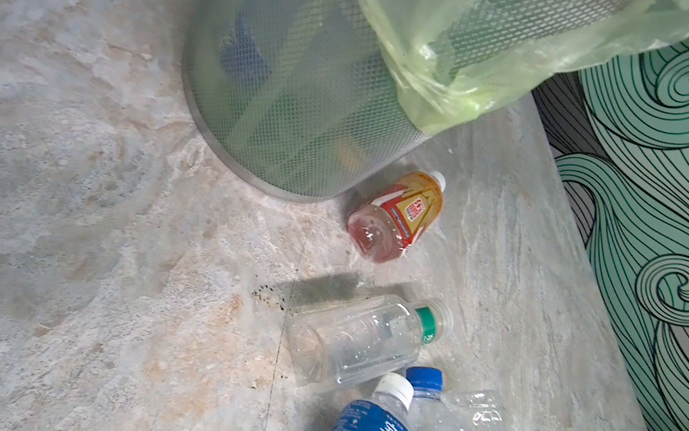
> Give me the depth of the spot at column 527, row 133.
From where the picture was taken, the spot at column 527, row 133 is about 0.747 m away.
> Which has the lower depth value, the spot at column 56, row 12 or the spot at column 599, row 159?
Looking at the spot at column 56, row 12 and the spot at column 599, row 159, what sits nearer the lens is the spot at column 56, row 12.
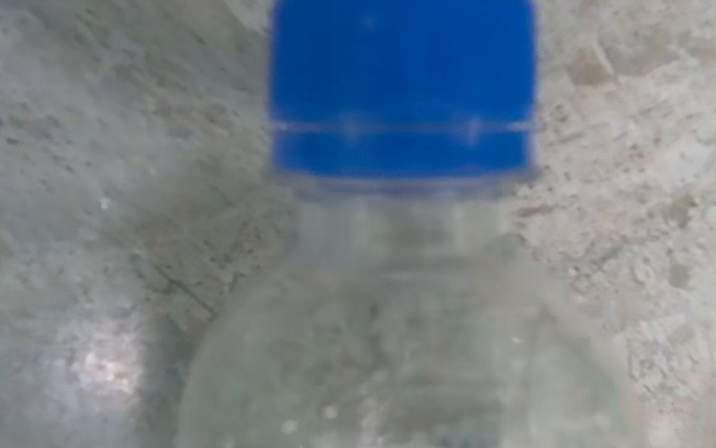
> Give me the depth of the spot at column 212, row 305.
From where the picture was taken, the spot at column 212, row 305 is about 0.088 m away.
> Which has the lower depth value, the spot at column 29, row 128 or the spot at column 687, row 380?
Looking at the spot at column 29, row 128 and the spot at column 687, row 380, what sits nearer the lens is the spot at column 29, row 128.
